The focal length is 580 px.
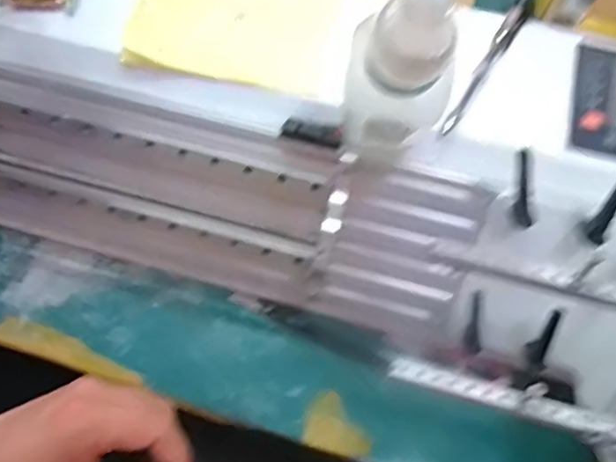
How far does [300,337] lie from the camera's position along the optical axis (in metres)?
0.485

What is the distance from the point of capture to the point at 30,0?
1.461 feet

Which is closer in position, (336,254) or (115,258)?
(336,254)

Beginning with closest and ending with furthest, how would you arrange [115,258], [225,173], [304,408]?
[225,173]
[304,408]
[115,258]

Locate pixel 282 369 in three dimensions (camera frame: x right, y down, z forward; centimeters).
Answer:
(-2.2, 11.3, 47.4)

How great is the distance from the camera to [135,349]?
0.475 m

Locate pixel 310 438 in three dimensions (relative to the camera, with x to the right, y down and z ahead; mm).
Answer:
(0, 160, 451)

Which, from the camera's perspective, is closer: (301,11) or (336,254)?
(336,254)

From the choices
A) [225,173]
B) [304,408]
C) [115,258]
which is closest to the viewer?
[225,173]

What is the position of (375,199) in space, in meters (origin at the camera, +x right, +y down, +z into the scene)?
(0.047, -0.023, 0.416)

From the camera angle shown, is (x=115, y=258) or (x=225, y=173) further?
(x=115, y=258)

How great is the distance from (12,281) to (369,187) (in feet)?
1.091

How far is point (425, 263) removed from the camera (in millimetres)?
438

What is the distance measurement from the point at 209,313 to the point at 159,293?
1.93 inches

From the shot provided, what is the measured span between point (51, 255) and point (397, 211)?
31.3 centimetres

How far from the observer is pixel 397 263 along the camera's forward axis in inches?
17.25

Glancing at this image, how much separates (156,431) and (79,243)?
23.9 centimetres

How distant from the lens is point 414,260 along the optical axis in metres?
0.438

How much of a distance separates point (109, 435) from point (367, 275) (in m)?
0.215

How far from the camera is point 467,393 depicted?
353 mm

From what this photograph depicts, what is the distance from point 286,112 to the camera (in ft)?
1.379

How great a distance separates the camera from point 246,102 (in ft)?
1.404

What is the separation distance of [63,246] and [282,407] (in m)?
0.243
